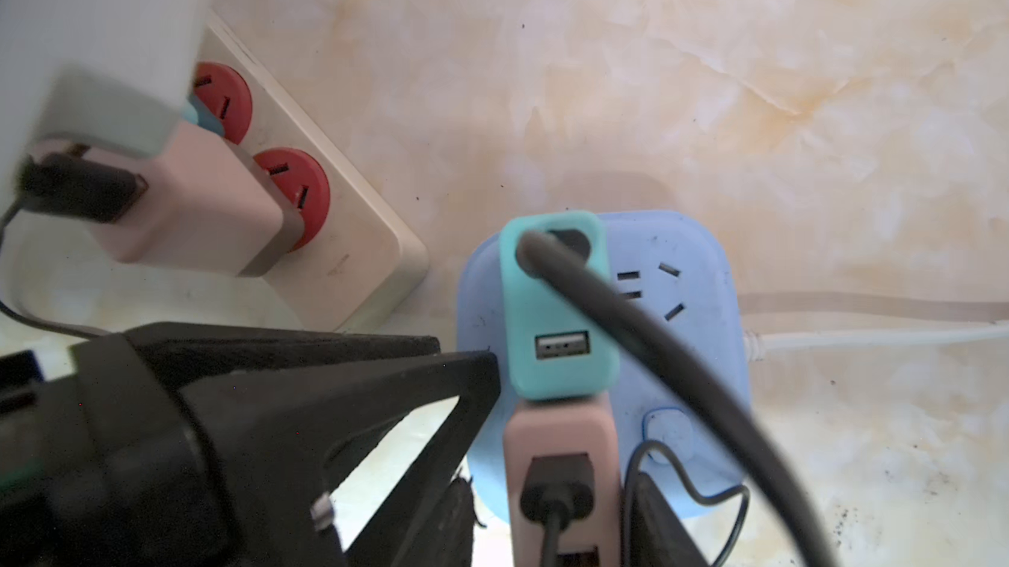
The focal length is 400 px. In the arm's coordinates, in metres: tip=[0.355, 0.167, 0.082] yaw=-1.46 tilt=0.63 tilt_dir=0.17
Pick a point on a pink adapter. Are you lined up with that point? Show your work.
Pink adapter: at (562, 428)
Spot straight below the gripper: (551, 501)
Gap right in the image ≈ 0.003 m
Gap up in the image ≈ 0.017 m
Image right, in the arm's axes = (cos(yaw), sin(yaw)) = (cos(-1.46), sin(-1.46)) = (0.111, -0.994)
Image up, in the arm's axes = (-sin(yaw), cos(yaw)) = (0.994, 0.111)
Move = gap right × image right + gap up × image up = 0.003 × (0.111, -0.994) + 0.017 × (0.994, 0.111) = (0.017, -0.001) m
Goal = tip + move = (0.355, 0.167) + (0.017, -0.001) = (0.372, 0.166) m
Distance to move = √(0.017² + (-0.001)²) = 0.017 m
Lined up (within 0.02 m)? 0.017 < 0.02, so yes
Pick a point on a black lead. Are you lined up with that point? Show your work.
Black lead: at (549, 559)
Spot straight below the gripper: (551, 501)
Gap right in the image ≈ 0.001 m
Gap up in the image ≈ -0.002 m
Image right, in the arm's axes = (cos(yaw), sin(yaw)) = (cos(-1.46), sin(-1.46)) = (0.111, -0.994)
Image up, in the arm's axes = (-sin(yaw), cos(yaw)) = (0.994, 0.111)
Move = gap right × image right + gap up × image up = 0.001 × (0.111, -0.994) + (-0.002) × (0.994, 0.111) = (-0.002, -0.001) m
Goal = tip + move = (0.355, 0.167) + (-0.002, -0.001) = (0.353, 0.166) m
Distance to move = √((-0.002)² + (-0.001)²) = 0.002 m
Lined up (within 0.02 m)? 0.002 < 0.02, so yes
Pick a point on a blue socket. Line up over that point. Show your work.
Blue socket: at (712, 321)
Spot straight below the gripper: (551, 501)
Gap right in the image ≈ 0.053 m
Gap up in the image ≈ 0.041 m
Image right, in the arm's axes = (cos(yaw), sin(yaw)) = (cos(-1.46), sin(-1.46)) = (0.111, -0.994)
Image up, in the arm's axes = (-sin(yaw), cos(yaw)) = (0.994, 0.111)
Move = gap right × image right + gap up × image up = 0.053 × (0.111, -0.994) + 0.041 × (0.994, 0.111) = (0.047, -0.048) m
Goal = tip + move = (0.355, 0.167) + (0.047, -0.048) = (0.402, 0.119) m
Distance to move = √(0.047² + (-0.048)²) = 0.067 m
Already lined up (within 0.02 m)? 0.067 ≥ 0.02, so no
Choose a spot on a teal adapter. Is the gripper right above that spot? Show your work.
Teal adapter: at (524, 310)
Spot straight below the gripper: (551, 501)
Gap right in the image ≈ -0.006 m
Gap up in the image ≈ 0.041 m
Image right, in the arm's axes = (cos(yaw), sin(yaw)) = (cos(-1.46), sin(-1.46)) = (0.111, -0.994)
Image up, in the arm's axes = (-sin(yaw), cos(yaw)) = (0.994, 0.111)
Move = gap right × image right + gap up × image up = -0.006 × (0.111, -0.994) + 0.041 × (0.994, 0.111) = (0.040, 0.011) m
Goal = tip + move = (0.355, 0.167) + (0.040, 0.011) = (0.395, 0.178) m
Distance to move = √(0.040² + 0.011²) = 0.041 m
Lined up (within 0.02 m)? 0.041 ≥ 0.02, so no
